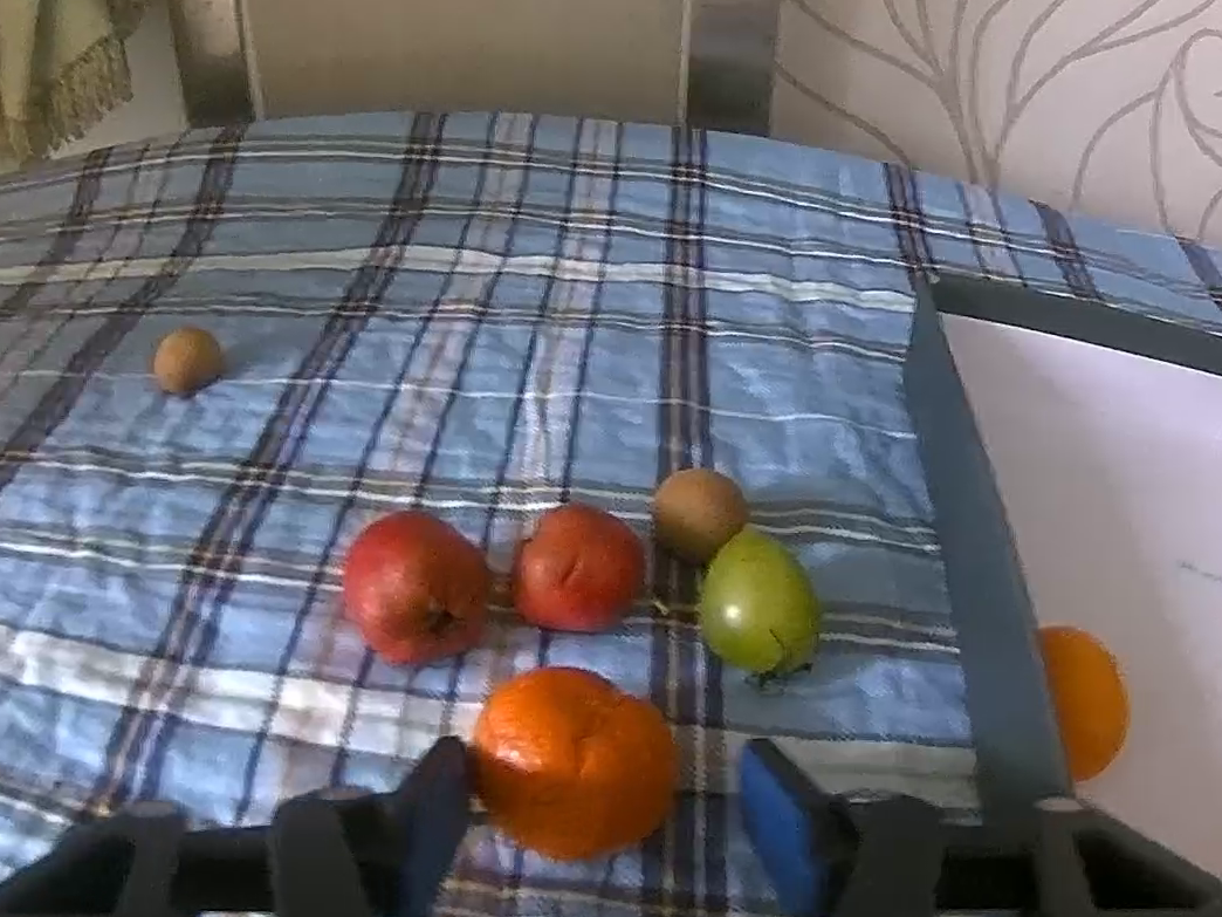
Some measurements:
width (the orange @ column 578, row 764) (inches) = 1.6
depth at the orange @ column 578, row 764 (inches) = 5.9
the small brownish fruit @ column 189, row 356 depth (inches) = 10.7
